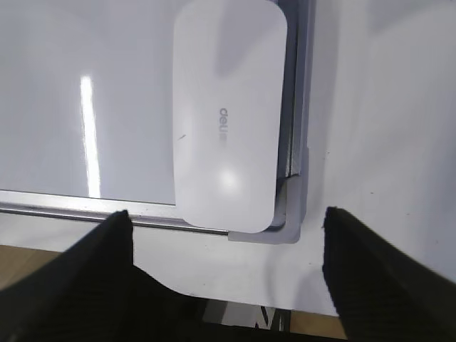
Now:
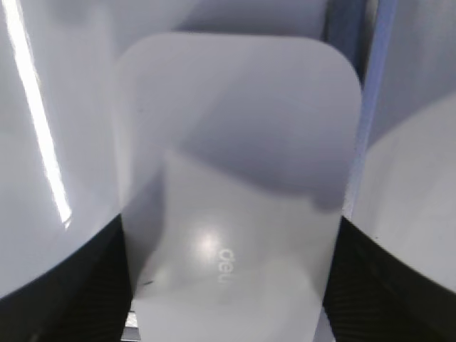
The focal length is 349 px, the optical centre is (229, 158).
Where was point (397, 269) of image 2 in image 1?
on the gripper
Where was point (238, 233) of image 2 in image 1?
[230, 97]
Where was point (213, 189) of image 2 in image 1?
[218, 71]
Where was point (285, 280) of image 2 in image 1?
[255, 127]
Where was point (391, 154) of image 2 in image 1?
[331, 87]
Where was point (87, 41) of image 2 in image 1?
[164, 22]
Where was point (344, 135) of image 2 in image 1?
[282, 40]
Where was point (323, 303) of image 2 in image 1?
[279, 148]
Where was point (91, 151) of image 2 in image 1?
[157, 88]
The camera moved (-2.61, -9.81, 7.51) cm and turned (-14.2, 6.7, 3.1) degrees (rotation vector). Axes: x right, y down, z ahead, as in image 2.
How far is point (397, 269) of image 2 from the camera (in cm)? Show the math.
Same point in image 1: it moves with the camera, so can't triangulate
Depth by eye ≈ 8.1 cm
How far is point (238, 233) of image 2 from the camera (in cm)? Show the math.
Same point in image 1: (230, 97)
Lens distortion: small
Corrected for the turn = (230, 97) rotated by (14.2, -6.7, -3.1) degrees = (181, 2)
Disparity in y = 2 − 233 = -231 px
Pixels from centre = 2 − 158 = -156 px
Depth = (focal length × move down − pixels from centre × move ahead) / disparity = (349 × (-9.81) − (-156) × 7.51) / (-231) = (-3423.69 − (-1171.56)) / (-231) = -2252.13 / (-231) = 9.7 cm
